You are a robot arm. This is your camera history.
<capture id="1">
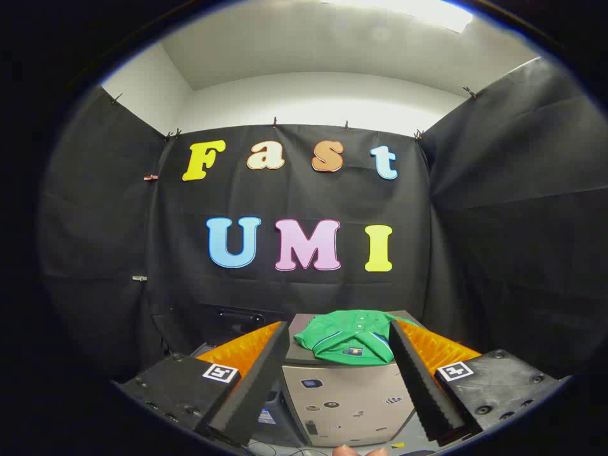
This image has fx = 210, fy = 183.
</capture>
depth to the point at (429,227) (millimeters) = 1059
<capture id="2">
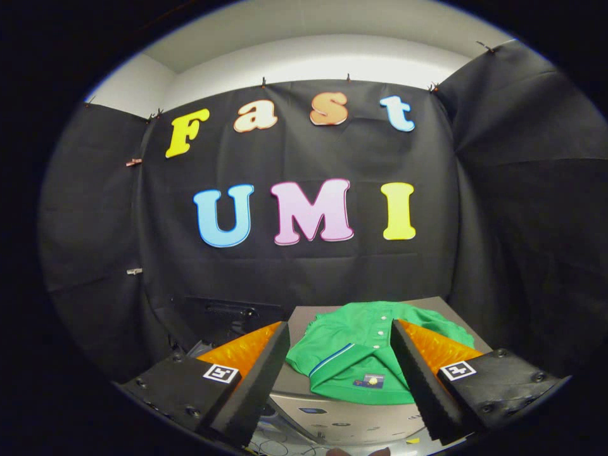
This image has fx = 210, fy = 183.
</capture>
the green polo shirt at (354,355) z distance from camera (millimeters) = 240
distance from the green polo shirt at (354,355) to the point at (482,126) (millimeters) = 994
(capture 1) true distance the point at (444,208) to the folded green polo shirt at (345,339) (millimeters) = 954
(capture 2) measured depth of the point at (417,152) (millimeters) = 845
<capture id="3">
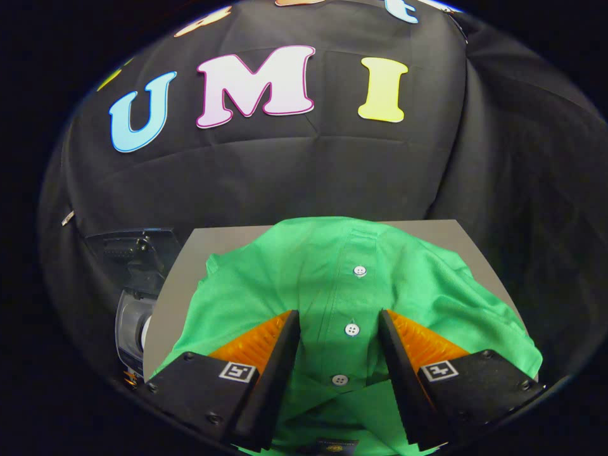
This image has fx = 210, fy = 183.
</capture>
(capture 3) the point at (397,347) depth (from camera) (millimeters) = 83
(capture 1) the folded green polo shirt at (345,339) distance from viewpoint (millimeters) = 388
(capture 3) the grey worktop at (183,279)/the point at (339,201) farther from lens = point at (339,201)
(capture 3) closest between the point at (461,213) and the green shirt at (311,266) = green shirt at (311,266)
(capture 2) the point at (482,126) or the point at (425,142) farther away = point at (425,142)
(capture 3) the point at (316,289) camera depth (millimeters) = 150
